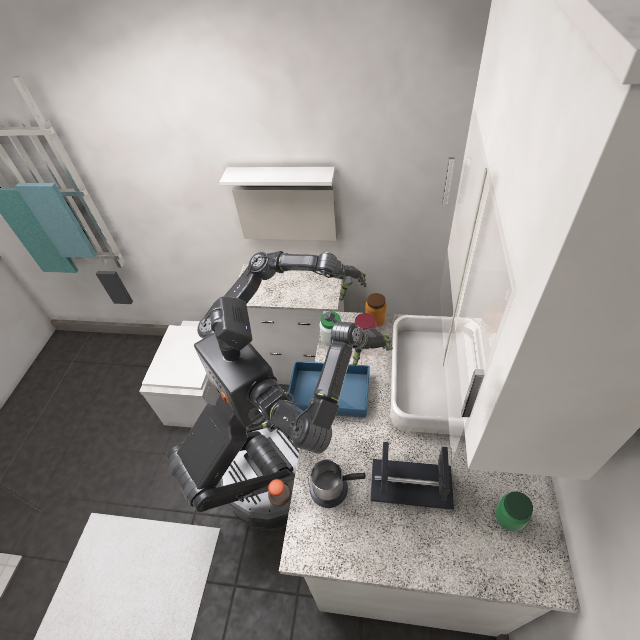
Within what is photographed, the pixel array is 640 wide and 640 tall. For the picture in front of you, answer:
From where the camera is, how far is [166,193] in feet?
7.400

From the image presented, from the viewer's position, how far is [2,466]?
2.567 metres

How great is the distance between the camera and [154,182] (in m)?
2.215

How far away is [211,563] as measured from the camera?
212.9cm

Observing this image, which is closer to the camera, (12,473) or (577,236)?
(577,236)

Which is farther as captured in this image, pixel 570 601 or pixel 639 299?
pixel 570 601

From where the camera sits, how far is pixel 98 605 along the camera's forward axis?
2.041 metres

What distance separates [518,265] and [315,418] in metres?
0.637

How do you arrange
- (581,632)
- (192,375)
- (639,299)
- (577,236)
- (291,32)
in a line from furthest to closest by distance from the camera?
(192,375)
(291,32)
(581,632)
(639,299)
(577,236)

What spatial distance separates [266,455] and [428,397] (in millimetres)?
882

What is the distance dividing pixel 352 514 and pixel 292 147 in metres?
1.534

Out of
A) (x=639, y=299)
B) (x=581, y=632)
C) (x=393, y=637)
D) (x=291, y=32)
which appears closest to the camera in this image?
(x=639, y=299)

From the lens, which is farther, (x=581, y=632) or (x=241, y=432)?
(x=241, y=432)

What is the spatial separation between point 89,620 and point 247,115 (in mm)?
2384

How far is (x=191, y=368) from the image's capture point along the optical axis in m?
2.415

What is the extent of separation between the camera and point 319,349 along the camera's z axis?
6.070 feet

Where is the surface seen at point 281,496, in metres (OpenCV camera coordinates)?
(-0.128, 0.586, 1.452)

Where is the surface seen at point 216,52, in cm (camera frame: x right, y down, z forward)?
(-40.7, -105.3, 172.1)

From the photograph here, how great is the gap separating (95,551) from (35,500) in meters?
0.518

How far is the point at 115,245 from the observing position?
8.321ft

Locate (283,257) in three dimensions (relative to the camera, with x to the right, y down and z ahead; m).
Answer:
(-0.137, -0.235, 1.642)

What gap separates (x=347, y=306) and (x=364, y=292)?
0.544ft

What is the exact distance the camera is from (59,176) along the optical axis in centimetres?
223.0
